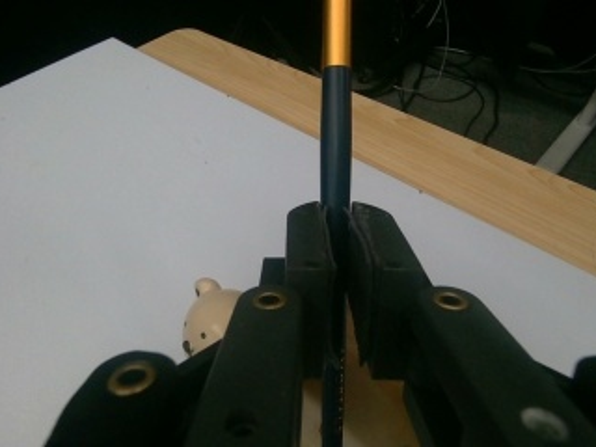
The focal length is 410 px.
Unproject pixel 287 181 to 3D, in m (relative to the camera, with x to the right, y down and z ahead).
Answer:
(-0.007, -0.031, 0.297)

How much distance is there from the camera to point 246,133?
338 mm

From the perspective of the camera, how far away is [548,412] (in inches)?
1.93

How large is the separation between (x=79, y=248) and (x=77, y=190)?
5.8cm

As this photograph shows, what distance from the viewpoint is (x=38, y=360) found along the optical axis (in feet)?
0.714

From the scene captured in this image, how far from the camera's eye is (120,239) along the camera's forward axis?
270 mm

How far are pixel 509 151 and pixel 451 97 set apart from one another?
0.337 meters

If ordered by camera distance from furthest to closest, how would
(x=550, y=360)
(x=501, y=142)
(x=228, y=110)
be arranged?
(x=501, y=142) > (x=228, y=110) > (x=550, y=360)

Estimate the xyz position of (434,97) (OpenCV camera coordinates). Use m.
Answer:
(0.521, -0.479, 1.533)

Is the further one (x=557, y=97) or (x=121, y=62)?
(x=557, y=97)

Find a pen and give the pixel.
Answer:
[334, 103]

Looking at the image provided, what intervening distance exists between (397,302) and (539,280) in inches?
7.59

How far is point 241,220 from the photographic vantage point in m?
0.274

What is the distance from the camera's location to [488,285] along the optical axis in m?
0.230

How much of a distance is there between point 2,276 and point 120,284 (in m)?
0.079

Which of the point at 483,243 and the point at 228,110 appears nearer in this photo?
the point at 483,243

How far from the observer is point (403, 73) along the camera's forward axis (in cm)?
164.8

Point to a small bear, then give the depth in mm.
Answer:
[207,313], 115 mm

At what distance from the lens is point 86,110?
372 mm
